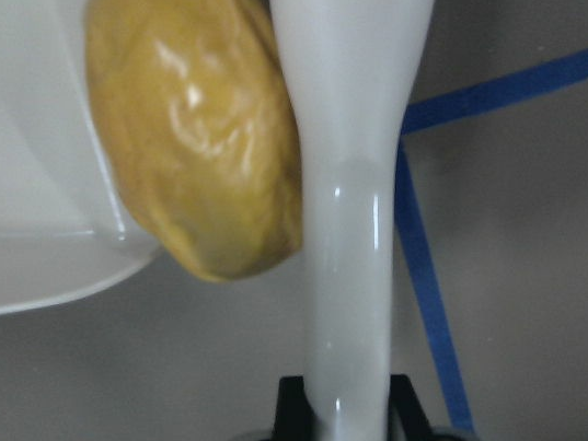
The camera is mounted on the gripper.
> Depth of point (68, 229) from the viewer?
20.6 centimeters
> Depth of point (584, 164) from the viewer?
18.1 centimeters
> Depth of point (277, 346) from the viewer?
22.7 centimeters
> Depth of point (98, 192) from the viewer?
19.6 centimeters
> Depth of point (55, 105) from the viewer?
18.3 centimeters
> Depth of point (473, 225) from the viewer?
19.4 centimeters
